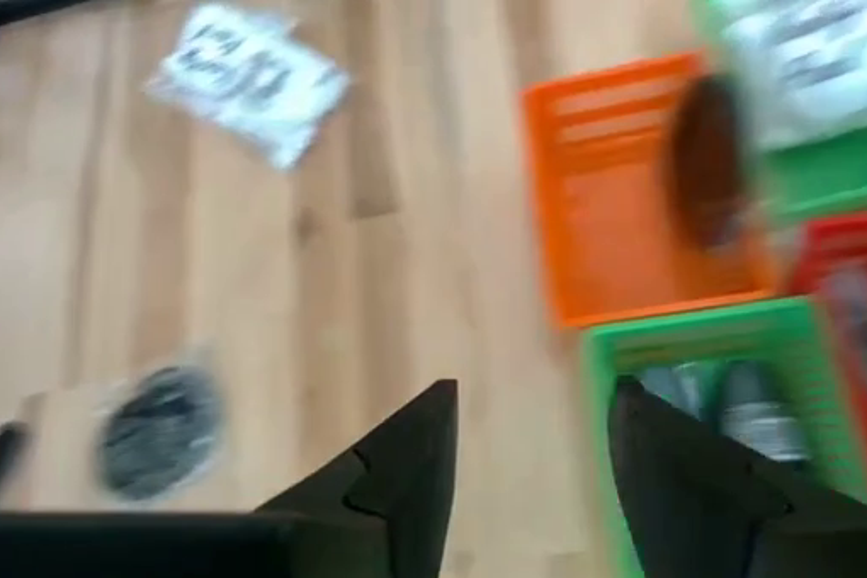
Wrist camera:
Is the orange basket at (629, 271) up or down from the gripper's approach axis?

down

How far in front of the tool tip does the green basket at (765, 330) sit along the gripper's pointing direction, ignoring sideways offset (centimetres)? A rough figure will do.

17 centimetres

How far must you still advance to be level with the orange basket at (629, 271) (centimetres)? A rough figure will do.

24 centimetres

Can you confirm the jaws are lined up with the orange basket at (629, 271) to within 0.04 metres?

no

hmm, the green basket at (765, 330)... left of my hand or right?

right

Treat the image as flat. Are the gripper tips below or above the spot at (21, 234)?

below

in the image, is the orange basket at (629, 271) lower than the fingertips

no

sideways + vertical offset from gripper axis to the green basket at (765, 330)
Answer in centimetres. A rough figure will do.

right: 14 centimetres, down: 6 centimetres

